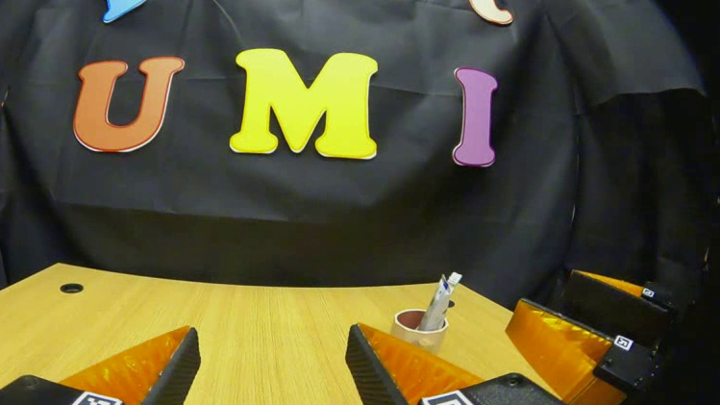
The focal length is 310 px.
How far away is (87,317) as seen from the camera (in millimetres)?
213

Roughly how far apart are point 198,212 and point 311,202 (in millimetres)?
160

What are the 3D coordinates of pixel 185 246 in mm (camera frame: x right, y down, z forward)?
(-241, 72, 375)

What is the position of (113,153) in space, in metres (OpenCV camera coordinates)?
(-0.349, -0.086, 0.335)

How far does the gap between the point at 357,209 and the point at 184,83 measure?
33.2 cm

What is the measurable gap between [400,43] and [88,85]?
0.519 meters

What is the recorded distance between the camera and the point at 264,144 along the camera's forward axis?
0.401 metres

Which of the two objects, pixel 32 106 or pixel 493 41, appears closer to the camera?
pixel 32 106

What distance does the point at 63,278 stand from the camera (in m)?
0.270

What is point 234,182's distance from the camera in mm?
391

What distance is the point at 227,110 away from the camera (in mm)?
385

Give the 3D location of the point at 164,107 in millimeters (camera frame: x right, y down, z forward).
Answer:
(-270, -161, 356)

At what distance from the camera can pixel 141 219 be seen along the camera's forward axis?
0.348m

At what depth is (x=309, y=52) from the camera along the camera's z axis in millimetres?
418

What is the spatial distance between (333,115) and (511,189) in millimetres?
381

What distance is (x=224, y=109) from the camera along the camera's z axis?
384 mm

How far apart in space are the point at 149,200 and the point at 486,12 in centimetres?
78.5

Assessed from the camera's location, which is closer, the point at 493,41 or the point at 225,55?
the point at 225,55

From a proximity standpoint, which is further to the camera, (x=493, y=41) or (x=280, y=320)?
(x=493, y=41)

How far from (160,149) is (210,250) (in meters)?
0.181

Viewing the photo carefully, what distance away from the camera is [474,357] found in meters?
0.286
